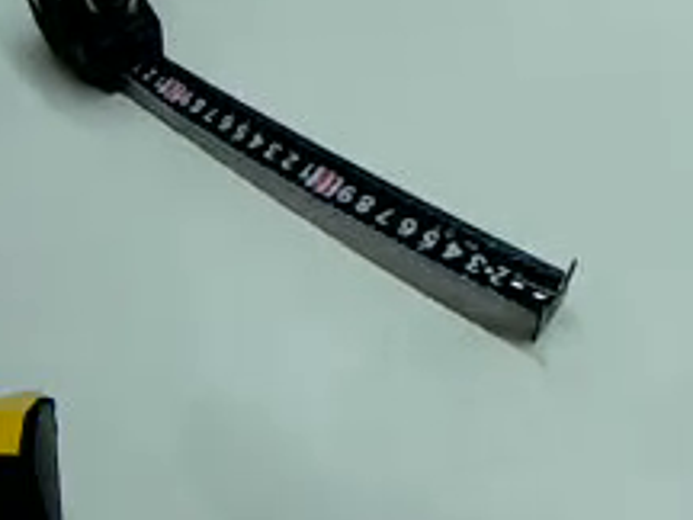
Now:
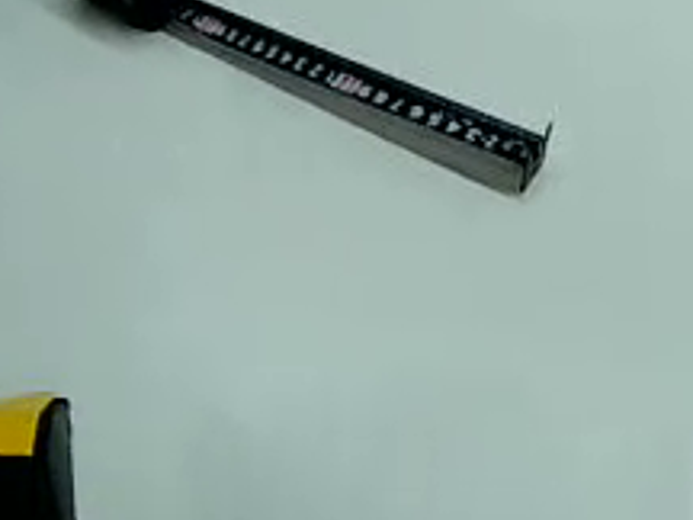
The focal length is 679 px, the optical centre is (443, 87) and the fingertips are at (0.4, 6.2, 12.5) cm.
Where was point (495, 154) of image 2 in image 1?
[502, 294]
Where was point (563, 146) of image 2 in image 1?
[582, 289]
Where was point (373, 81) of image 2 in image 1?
[358, 182]
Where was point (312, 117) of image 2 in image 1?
[282, 220]
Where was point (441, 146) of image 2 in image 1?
[436, 276]
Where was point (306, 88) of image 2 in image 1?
[276, 183]
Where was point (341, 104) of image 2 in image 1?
[316, 209]
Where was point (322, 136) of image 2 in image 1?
[292, 245]
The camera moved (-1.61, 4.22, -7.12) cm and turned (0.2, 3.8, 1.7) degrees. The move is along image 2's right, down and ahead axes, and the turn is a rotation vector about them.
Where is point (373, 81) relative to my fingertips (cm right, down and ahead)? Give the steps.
Same point in image 1: (358, 182)
Lens distortion: small
Corrected for the turn = (358, 182) rotated by (-0.2, -3.8, -1.7) degrees = (315, 189)
Parallax in y = 189 − 81 = 108 px
Pixels from centre = 189 − 87 = 102 px
Depth = (focal length × move down − pixels from centre × move ahead) / parallax = (679 × 4.22 − 102 × (-7.12)) / 108 = (2865.38 − (-726.24)) / 108 = 3591.62 / 108 = 33.3 cm
Right of the camera = (x − centre x) × depth / focal length = (373 − 443) × 33.3 / 679 = -3.4 cm
Down from the camera = (y − centre y) × depth / focal length = (81 − 87) × 33.3 / 679 = -0.3 cm
From the fingertips = (right, down, depth) − fingertips = (-3.4, -0.3, 33.3) − (0.4, 6.2, 12.5) = (-3.8, -6.5, 20.8) cm
Between the fingers? no
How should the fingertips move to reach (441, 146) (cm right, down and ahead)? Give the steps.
Same point in image 1: (436, 276)
Lens distortion: small
Corrected for the turn = (436, 276) rotated by (-0.2, -3.8, -1.7) degrees = (397, 280)
Parallax in y = 280 − 146 = 134 px
Pixels from centre = 280 − 87 = 193 px
Depth = (focal length × move down − pixels from centre × move ahead) / parallax = (679 × 4.22 − 193 × (-7.12)) / 134 = (2865.38 − (-1374.16)) / 134 = 4239.54 / 134 = 31.6 cm
Right of the camera = (x − centre x) × depth / focal length = (441 − 443) × 31.6 / 679 = -0.1 cm
Down from the camera = (y − centre y) × depth / focal length = (146 − 87) × 31.6 / 679 = 2.7 cm
From the fingertips = (right, down, depth) − fingertips = (-0.1, 2.7, 31.6) − (0.4, 6.2, 12.5) = (-0.5, -3.5, 19.1) cm
Between the fingers? no
